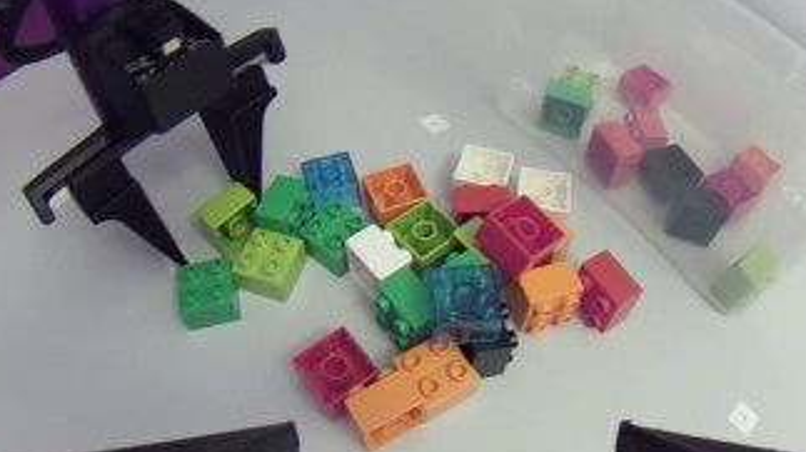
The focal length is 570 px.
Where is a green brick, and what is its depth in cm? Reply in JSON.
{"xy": [268, 268], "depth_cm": 29.5}
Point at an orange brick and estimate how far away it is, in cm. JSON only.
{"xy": [545, 293], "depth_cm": 28.5}
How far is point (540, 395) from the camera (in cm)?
28.9
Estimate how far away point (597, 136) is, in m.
0.33
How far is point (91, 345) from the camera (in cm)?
28.0
